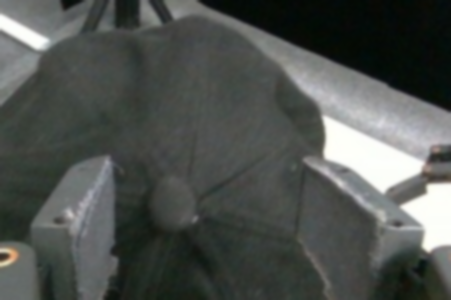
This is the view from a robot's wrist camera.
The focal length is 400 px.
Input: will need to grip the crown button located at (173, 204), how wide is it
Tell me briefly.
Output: Approximately 0.6 inches.
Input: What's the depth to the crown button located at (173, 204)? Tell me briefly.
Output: Approximately 5.3 inches.
